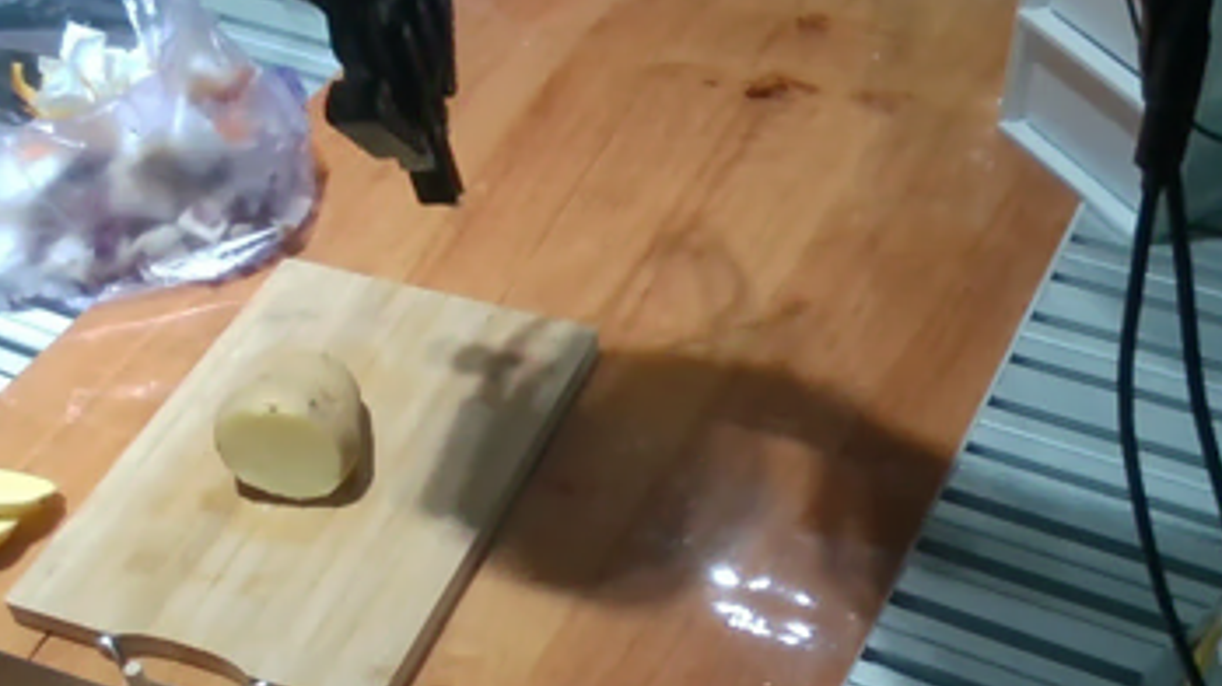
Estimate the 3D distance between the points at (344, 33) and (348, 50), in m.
0.008
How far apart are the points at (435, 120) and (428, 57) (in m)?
0.04
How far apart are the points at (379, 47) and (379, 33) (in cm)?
0.6
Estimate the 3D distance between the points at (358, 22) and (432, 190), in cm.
10.5
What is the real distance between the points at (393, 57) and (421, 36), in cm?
3.0
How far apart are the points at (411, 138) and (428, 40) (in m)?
0.05
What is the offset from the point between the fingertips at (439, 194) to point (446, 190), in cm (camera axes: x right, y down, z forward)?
0.6, 0.2, -1.7
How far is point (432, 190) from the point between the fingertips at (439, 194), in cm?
2.4
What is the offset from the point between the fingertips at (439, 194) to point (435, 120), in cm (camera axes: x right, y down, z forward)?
0.1, -3.3, -2.5
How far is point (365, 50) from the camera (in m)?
0.75
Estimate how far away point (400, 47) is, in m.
0.77
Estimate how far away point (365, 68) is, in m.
0.76
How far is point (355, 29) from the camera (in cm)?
74.3
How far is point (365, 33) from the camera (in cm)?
74.4
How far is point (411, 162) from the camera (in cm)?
81.7
